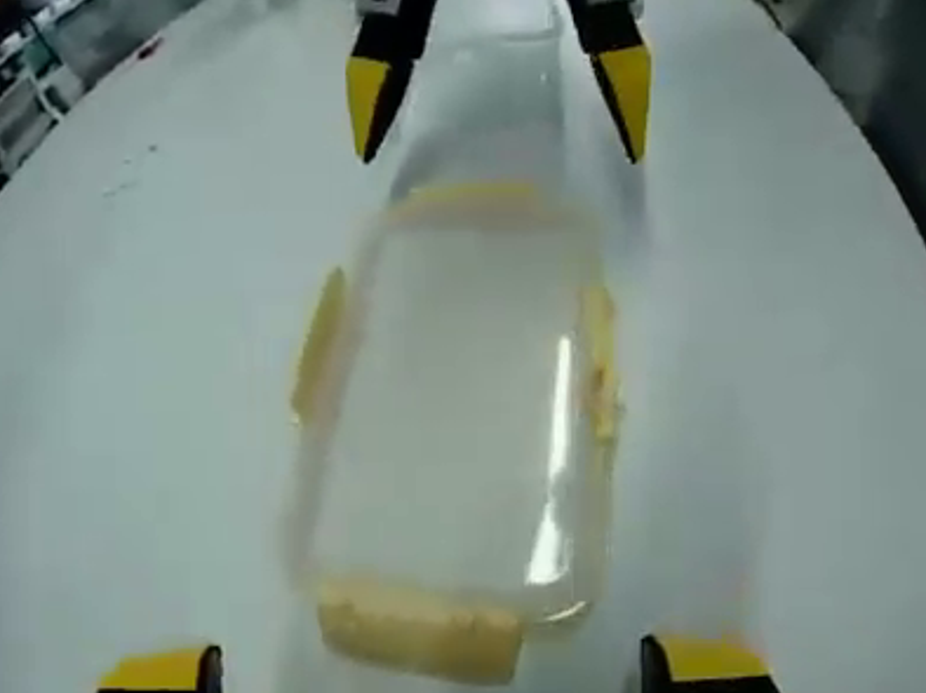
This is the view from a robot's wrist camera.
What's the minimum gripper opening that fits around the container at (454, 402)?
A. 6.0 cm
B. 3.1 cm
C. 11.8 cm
C.
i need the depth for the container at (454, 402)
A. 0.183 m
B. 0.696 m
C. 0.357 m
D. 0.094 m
A.
